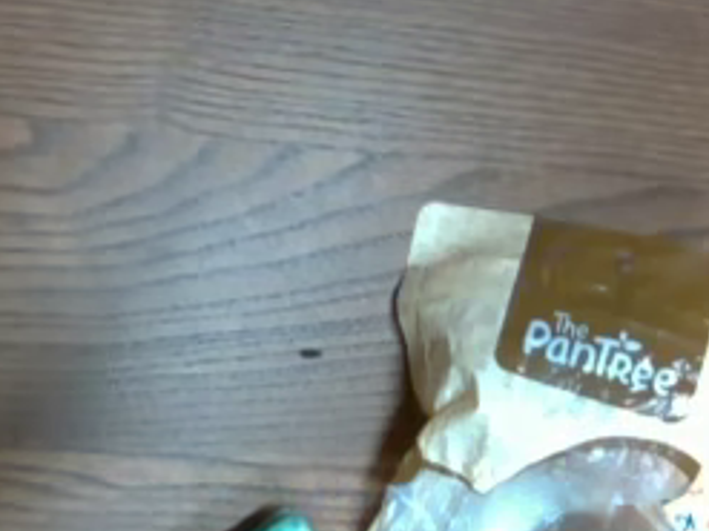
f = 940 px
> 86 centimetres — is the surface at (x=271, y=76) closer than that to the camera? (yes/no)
Yes.
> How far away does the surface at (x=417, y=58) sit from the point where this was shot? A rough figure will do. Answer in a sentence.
I'd estimate 39 centimetres.
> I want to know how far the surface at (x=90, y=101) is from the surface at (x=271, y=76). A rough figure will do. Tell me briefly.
roughly 7 centimetres
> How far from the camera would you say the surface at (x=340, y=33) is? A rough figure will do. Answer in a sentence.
It's about 38 centimetres away.
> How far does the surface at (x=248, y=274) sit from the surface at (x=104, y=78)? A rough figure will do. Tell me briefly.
9 centimetres or so.
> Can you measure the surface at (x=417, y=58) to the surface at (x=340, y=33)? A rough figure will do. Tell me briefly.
Approximately 3 centimetres.
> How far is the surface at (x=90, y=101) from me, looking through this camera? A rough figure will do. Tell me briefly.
35 centimetres, roughly.
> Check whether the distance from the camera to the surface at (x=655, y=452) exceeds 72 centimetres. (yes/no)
No.
